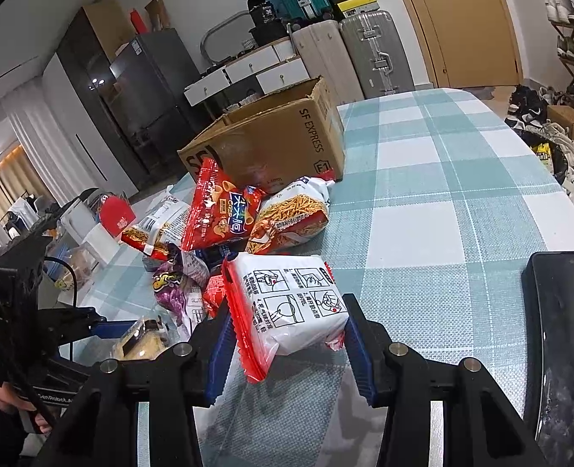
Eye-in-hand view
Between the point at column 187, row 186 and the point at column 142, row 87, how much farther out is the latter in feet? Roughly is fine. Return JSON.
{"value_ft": 4}
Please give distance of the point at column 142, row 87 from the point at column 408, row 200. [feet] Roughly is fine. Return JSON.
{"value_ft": 8}
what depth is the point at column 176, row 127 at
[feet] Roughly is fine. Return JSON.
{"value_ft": 7}
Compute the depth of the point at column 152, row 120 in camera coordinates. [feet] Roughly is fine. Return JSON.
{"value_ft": 7}
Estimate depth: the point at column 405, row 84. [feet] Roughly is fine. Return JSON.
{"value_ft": 4}
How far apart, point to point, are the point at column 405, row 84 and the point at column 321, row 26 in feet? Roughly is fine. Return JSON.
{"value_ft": 2}
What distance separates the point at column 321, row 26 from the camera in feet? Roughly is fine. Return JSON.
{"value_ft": 4}
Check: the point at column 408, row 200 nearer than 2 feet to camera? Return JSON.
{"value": true}
